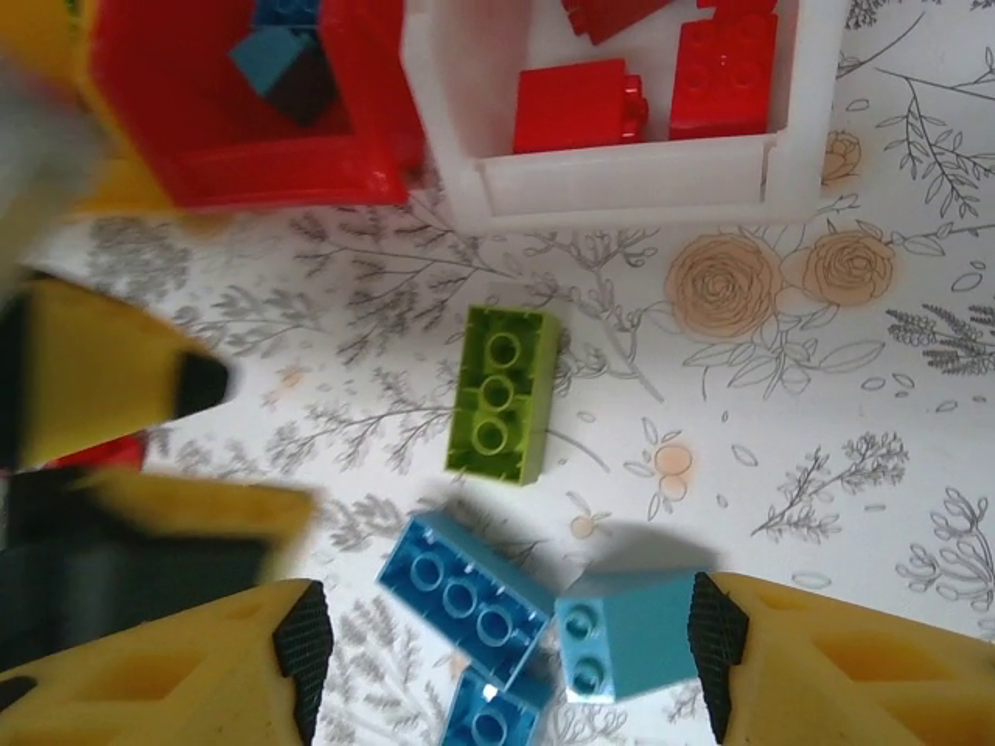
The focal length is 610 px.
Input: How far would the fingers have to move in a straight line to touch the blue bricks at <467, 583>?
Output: 0.135 m.
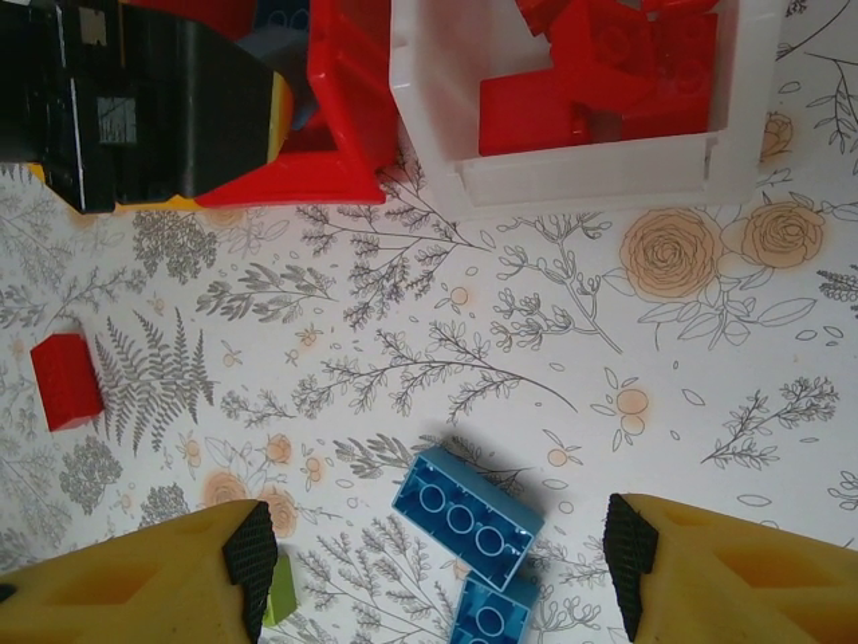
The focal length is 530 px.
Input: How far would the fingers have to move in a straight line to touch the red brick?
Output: 0.377 m.
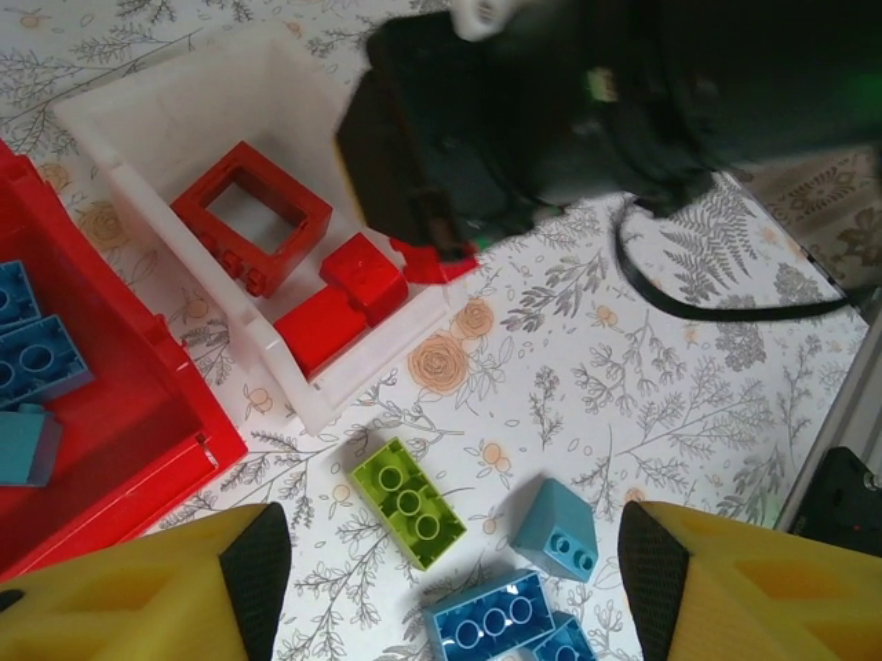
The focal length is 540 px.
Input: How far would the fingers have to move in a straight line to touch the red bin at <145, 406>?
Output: 0.235 m.
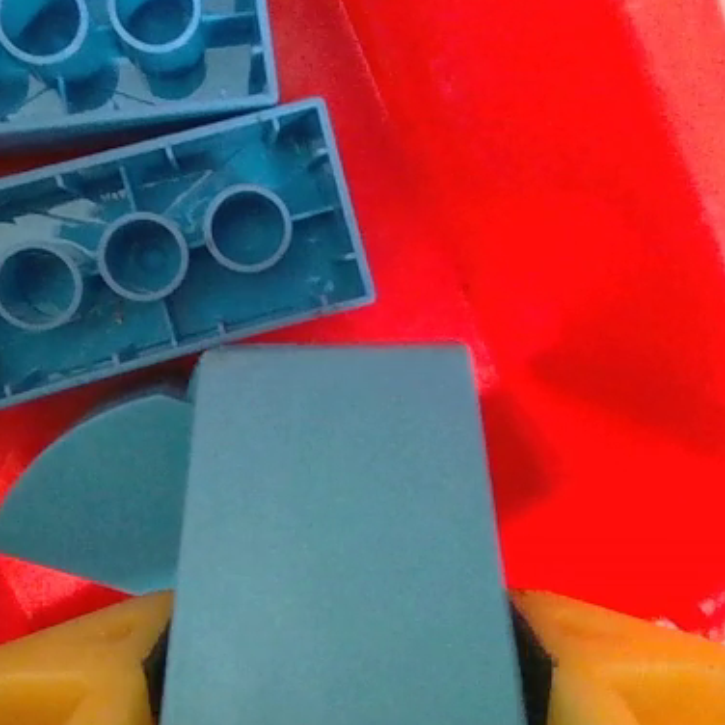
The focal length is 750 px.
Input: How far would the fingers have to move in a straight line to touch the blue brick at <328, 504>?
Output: 0.026 m.
